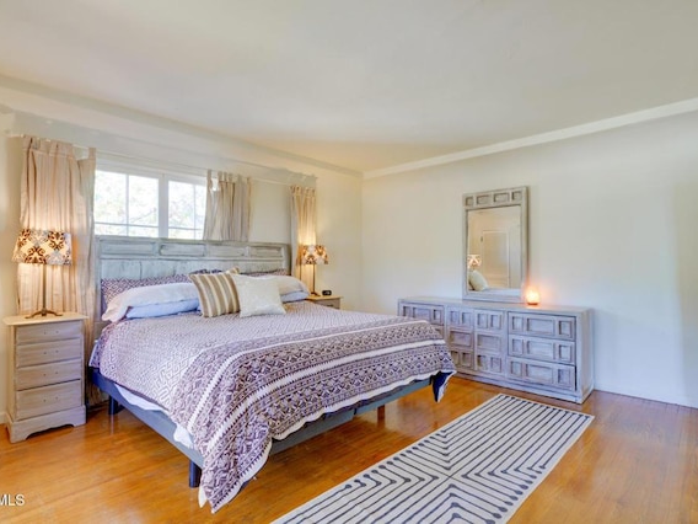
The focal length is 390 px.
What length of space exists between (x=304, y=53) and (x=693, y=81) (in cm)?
288

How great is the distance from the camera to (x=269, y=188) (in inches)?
186

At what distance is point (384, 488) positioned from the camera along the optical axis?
6.93ft

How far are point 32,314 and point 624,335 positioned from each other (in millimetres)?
5033

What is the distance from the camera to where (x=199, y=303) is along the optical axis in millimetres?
3333

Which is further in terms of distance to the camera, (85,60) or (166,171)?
(166,171)

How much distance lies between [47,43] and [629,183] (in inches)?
186

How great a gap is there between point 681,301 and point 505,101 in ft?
7.63

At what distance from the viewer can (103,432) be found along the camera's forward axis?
2908mm

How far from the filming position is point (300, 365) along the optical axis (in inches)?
83.5

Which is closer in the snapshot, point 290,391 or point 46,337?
point 290,391

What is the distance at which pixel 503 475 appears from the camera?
2.21 m

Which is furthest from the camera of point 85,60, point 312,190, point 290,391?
point 312,190

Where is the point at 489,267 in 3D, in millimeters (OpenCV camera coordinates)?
(1639, 64, 4458)

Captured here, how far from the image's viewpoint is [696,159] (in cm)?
323

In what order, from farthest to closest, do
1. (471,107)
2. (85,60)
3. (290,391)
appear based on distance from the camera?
(471,107) > (85,60) > (290,391)

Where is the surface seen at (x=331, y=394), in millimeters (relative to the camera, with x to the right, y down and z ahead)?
(-98, 746, 2205)

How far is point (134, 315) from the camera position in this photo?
314cm

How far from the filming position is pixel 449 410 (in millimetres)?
3264

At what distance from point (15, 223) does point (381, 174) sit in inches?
159

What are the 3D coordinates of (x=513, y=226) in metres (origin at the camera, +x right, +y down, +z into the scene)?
(1.85, -0.39, 4.30)

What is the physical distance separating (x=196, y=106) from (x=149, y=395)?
2.44 m
